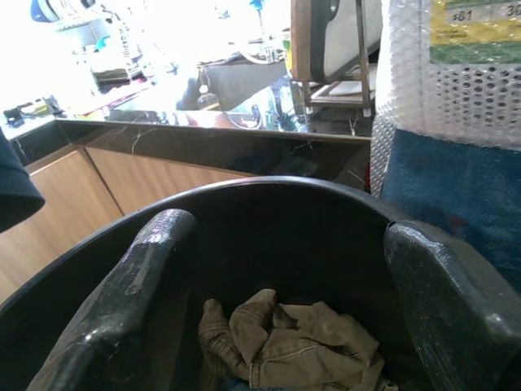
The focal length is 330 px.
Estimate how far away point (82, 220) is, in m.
1.239
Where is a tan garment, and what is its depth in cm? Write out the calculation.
Location: (308, 348)
Opposite edges: (198, 334), (378, 345)
Apparent size = √((378 − 198)² + (345 − 334)²) = 180 px
Real size ≈ 16.2 cm
Distance from the camera = focal length × real size ÷ apparent size = 330 × 16.2 ÷ 180 = 29.7 cm
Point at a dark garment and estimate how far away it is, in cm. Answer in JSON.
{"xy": [20, 199], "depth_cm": 26.0}
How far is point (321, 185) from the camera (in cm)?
23.8
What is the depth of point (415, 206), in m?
0.350
